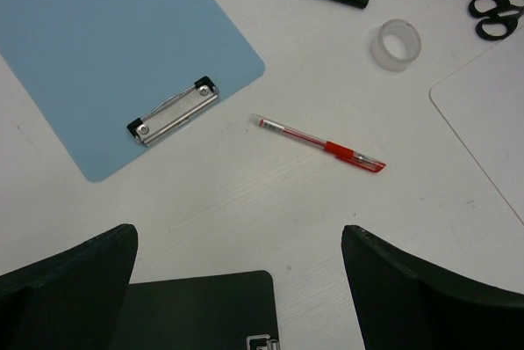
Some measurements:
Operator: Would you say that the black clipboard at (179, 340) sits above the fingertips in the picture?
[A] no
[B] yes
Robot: A
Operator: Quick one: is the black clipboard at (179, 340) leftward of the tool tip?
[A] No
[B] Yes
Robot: B
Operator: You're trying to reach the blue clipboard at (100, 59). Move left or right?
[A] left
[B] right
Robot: A
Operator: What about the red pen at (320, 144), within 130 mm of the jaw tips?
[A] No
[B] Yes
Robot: A
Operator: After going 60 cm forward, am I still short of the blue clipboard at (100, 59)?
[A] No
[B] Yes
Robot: A
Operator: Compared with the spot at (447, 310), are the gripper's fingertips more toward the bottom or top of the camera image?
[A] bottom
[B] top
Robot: B
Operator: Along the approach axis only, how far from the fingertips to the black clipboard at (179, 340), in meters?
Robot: 0.013 m
